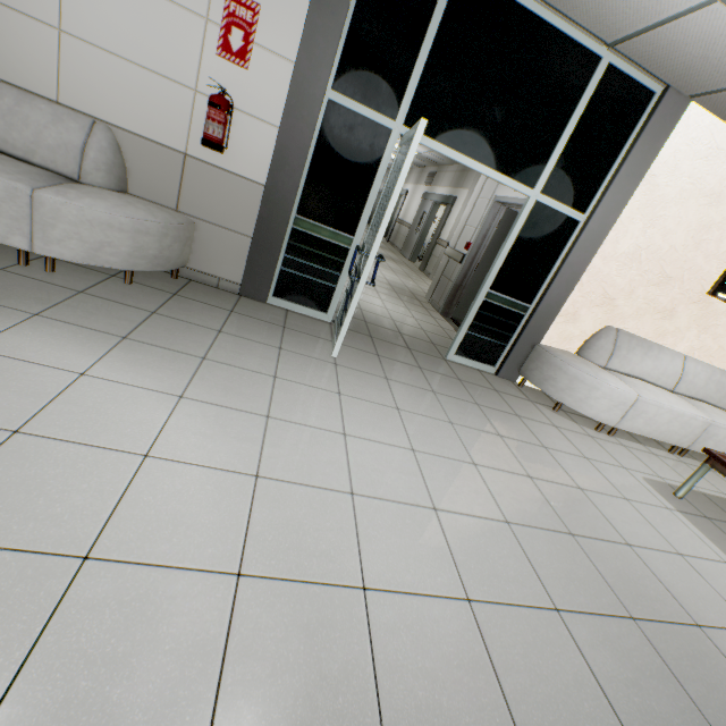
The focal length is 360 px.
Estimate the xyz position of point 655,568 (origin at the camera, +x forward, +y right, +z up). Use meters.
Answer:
(2.32, 1.87, -1.32)

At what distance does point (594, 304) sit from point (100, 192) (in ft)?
17.1

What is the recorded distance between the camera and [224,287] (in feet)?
12.5

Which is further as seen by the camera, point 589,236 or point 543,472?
point 589,236

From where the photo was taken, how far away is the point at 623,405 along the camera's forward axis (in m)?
4.03

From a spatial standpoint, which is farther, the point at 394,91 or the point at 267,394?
the point at 394,91

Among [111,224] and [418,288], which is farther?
[418,288]

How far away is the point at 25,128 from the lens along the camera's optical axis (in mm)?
2822

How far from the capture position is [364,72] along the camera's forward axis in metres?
3.18

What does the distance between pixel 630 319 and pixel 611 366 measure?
26.5 inches

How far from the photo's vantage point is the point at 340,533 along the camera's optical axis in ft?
5.47

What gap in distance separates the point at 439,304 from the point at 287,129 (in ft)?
14.5

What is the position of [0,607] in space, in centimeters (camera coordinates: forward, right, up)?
(102, -102, -69)

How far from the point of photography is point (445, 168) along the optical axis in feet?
40.7

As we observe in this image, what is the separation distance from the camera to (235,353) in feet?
9.03

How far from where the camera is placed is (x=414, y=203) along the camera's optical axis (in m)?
14.7

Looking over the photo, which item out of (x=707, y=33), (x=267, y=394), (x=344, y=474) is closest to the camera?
(x=344, y=474)

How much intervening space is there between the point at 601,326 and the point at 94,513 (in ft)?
17.3

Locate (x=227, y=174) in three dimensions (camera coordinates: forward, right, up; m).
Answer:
(3.38, -1.26, 1.76)

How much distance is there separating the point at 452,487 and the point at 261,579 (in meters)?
1.32

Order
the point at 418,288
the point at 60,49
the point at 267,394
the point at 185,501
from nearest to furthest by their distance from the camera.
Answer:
1. the point at 185,501
2. the point at 267,394
3. the point at 60,49
4. the point at 418,288

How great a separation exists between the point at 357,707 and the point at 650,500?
3255mm

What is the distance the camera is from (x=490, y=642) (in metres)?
1.47
